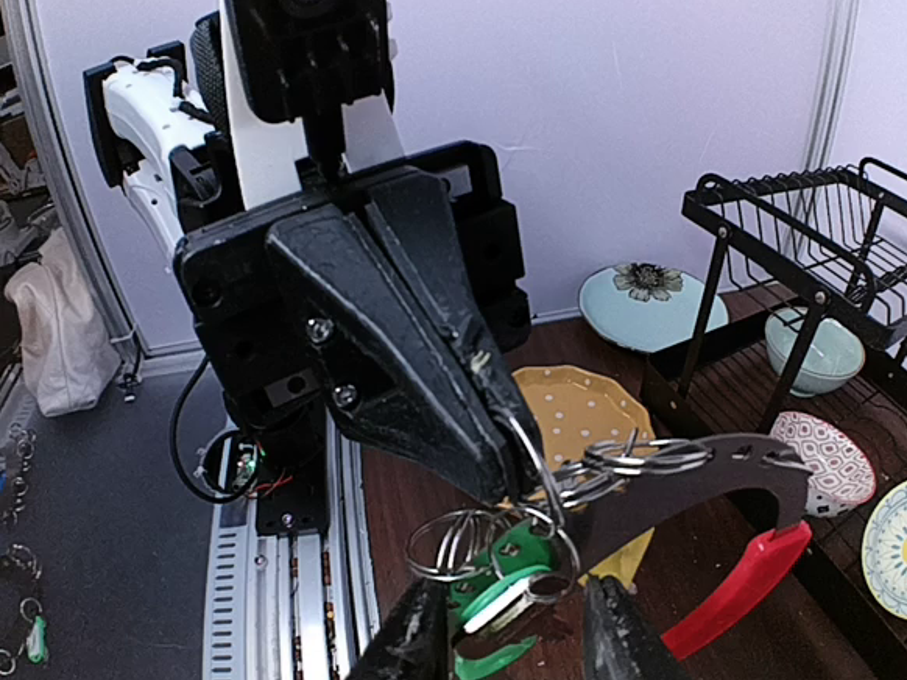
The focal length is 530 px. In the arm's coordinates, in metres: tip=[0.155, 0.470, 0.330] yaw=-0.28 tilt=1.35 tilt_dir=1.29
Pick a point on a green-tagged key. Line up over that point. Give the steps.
Green-tagged key: at (502, 568)
Going straight down, the gripper lands at: (513, 601)
Offset right in the image ~ -0.002 m
Offset up in the image ~ 0.003 m
Image right, in the arm's axes = (cos(yaw), sin(yaw)) = (cos(-0.28), sin(-0.28)) = (0.961, -0.276)
Image up, in the arm's axes = (-sin(yaw), cos(yaw)) = (0.276, 0.961)
Move = offset right * image right + offset up * image up = -0.002 * (0.961, -0.276) + 0.003 * (0.276, 0.961) = (-0.001, 0.003) m
Goal = tip + move = (0.155, 0.470) + (-0.001, 0.003) = (0.154, 0.473) m
Length of the move = sqrt((-0.001)**2 + 0.003**2) = 0.003 m
Already lined up (within 0.02 m)? 0.003 < 0.02, so yes
